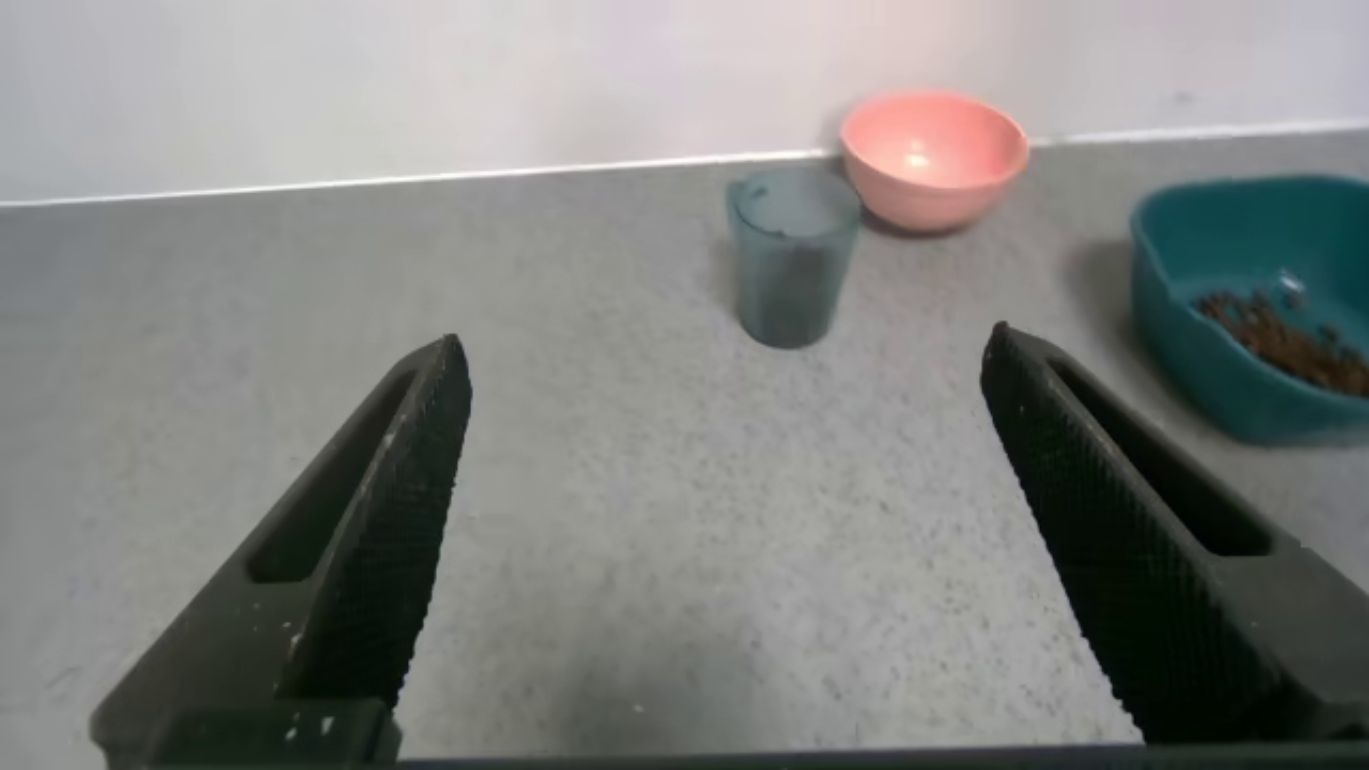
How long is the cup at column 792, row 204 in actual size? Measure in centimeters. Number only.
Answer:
13
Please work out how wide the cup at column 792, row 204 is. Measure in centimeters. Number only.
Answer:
7
